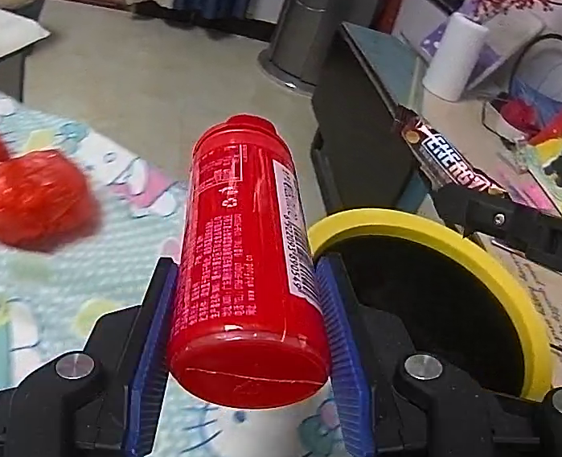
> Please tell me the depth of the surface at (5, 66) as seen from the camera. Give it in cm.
75.9
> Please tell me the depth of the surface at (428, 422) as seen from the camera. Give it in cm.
7.2
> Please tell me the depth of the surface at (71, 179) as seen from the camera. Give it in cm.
27.6
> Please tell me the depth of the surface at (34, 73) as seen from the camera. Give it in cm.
141.6
